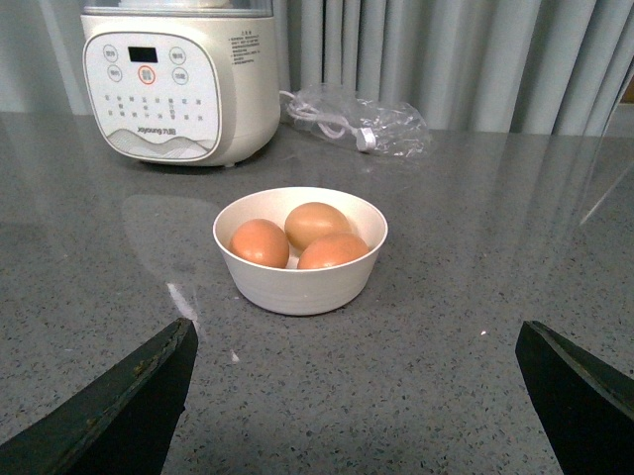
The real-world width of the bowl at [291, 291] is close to 10 centimetres.
